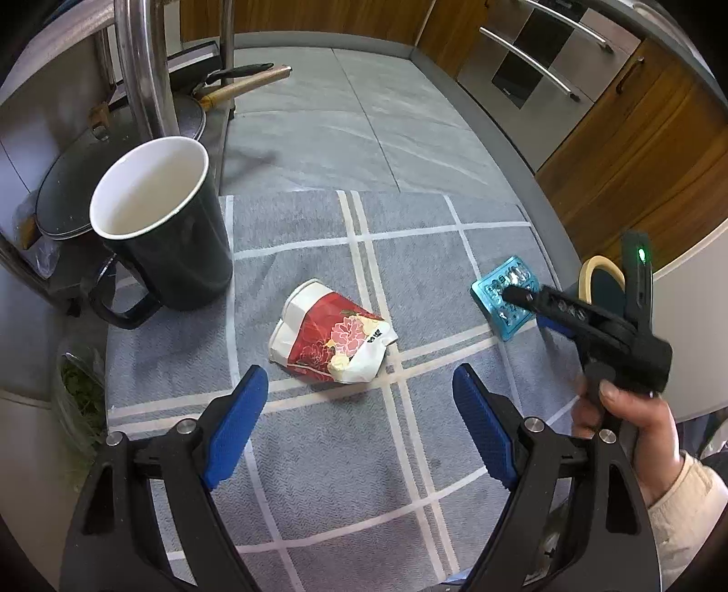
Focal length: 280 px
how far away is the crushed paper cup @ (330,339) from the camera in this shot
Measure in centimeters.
Around 18.7 cm.
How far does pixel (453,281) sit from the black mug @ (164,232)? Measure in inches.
Around 10.0 in.
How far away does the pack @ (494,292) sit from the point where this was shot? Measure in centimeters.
Around 27.3 cm.
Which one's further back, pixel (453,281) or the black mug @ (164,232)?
Pixel (453,281).
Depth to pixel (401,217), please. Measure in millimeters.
Around 290 mm.
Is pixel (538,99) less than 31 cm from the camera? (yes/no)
No.
